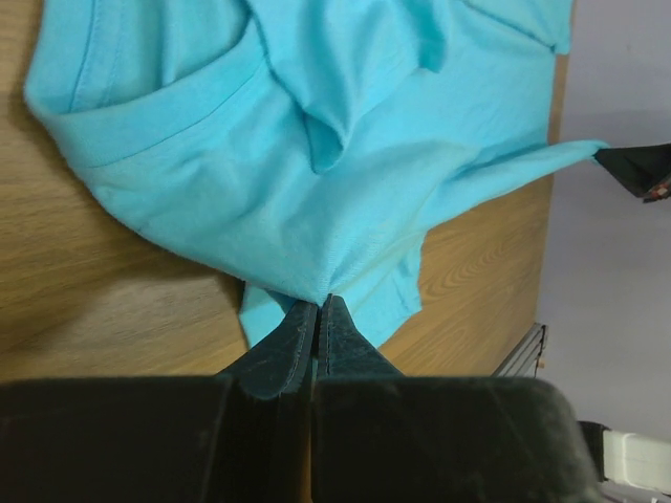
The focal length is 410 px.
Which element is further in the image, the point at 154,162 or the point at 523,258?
the point at 523,258

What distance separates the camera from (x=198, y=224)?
0.530 feet

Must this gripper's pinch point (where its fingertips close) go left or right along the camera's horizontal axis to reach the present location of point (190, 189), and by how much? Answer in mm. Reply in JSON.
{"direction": "left", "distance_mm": 53}

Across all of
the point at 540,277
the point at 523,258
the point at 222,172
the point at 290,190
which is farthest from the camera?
the point at 540,277

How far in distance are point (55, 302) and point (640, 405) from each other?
888mm

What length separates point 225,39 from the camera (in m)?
0.168

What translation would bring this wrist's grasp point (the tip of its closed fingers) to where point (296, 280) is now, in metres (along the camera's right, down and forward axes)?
(-0.010, -0.008, 0.001)

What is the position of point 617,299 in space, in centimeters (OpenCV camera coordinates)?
(48.1, 7.2, 70.1)

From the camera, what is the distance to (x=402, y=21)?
9.97 inches

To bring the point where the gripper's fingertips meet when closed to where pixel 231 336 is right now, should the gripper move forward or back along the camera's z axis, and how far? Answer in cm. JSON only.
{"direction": "forward", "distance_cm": 5.1}

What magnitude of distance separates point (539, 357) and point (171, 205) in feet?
2.738

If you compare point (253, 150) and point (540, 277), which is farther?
point (540, 277)

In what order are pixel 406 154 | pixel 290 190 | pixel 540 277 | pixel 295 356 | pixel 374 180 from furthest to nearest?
1. pixel 540 277
2. pixel 406 154
3. pixel 374 180
4. pixel 290 190
5. pixel 295 356

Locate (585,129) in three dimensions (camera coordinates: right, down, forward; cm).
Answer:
(40.4, -21.0, 66.4)

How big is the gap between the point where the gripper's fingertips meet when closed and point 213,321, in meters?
0.068

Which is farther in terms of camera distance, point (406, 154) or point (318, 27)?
point (406, 154)

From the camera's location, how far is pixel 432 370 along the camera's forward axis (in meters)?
0.409

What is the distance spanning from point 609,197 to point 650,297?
178 millimetres

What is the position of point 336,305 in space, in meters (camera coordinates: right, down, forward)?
(-0.001, 0.015, 0.126)

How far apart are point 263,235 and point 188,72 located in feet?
0.226

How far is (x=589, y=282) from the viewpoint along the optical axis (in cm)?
72.1

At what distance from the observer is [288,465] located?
0.063m

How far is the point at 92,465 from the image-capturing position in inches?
1.17

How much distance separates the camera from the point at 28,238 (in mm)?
129

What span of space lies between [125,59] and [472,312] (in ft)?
1.388

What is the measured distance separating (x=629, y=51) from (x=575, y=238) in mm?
297

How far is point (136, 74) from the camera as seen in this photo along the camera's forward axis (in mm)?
145
